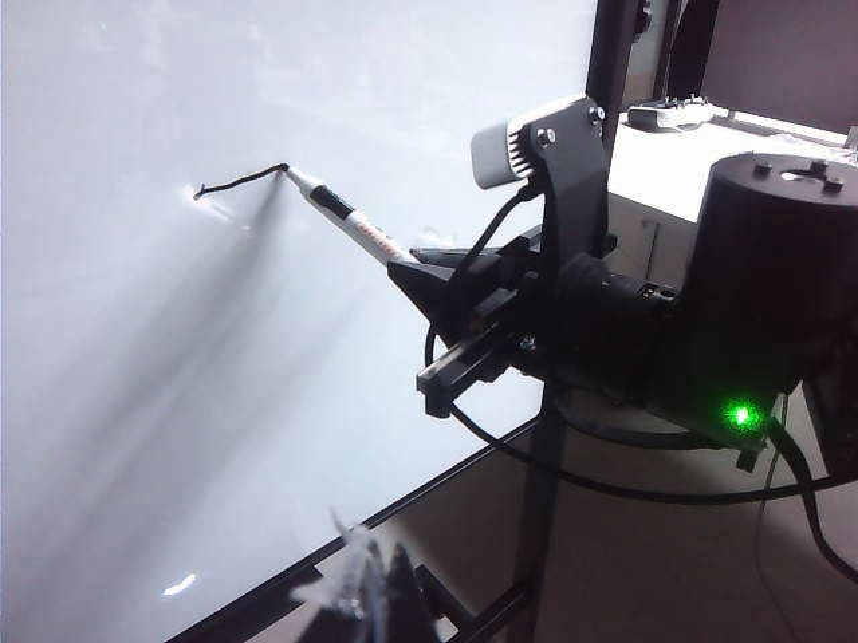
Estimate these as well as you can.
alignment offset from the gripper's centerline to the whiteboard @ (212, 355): left: 142 mm / down: 133 mm
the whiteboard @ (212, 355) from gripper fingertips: 335 mm
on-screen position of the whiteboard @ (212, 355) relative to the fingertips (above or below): above
